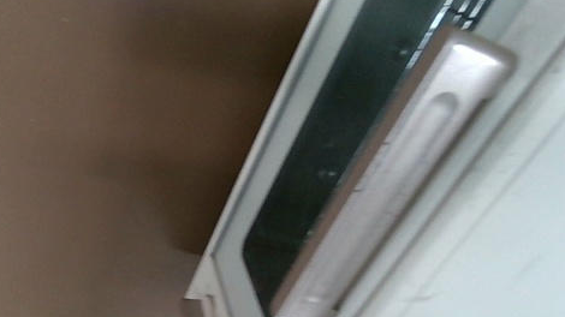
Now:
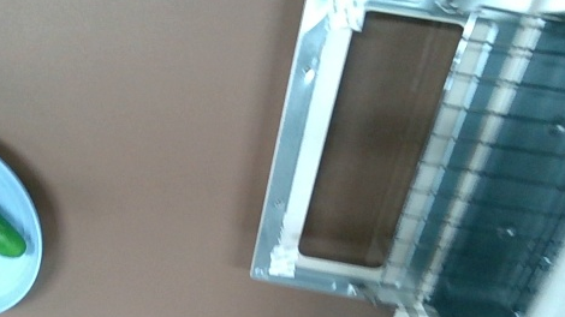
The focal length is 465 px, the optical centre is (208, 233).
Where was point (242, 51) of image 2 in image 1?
out of view
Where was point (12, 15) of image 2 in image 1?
out of view
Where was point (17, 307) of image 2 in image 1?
out of view
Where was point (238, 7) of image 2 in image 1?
out of view
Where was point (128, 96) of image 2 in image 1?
out of view
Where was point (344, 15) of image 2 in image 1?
out of view
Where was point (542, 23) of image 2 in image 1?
out of view
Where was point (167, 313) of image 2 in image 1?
out of view
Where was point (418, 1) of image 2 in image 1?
out of view
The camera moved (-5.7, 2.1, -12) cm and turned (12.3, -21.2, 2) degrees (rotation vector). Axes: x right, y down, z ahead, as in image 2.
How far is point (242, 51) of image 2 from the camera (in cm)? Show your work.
In image 1: out of view, so can't triangulate
Depth by eye ≈ 41.3 cm
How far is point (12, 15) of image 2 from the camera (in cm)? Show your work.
In image 1: out of view, so can't triangulate
Depth by eye ≈ 41.4 cm
